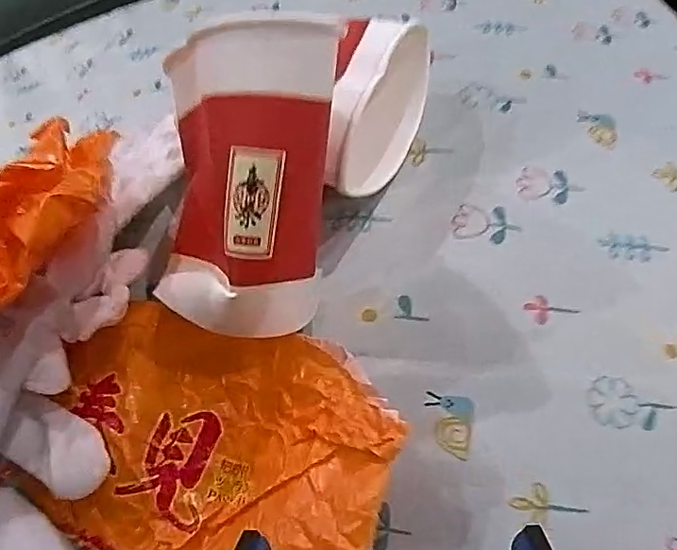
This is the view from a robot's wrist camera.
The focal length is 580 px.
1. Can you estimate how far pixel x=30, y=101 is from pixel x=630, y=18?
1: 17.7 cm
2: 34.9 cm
2: 34.9 cm
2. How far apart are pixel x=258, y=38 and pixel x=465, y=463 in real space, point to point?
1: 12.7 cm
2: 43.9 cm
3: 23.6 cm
1: 12.7 cm
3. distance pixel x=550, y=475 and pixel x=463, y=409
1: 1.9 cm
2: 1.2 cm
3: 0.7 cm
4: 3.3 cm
4: 3.3 cm
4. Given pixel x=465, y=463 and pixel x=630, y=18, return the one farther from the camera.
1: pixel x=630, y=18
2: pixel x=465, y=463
1: pixel x=630, y=18
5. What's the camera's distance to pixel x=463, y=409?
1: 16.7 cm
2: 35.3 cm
1: 16.7 cm
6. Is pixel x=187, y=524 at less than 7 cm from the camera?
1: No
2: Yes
1: No
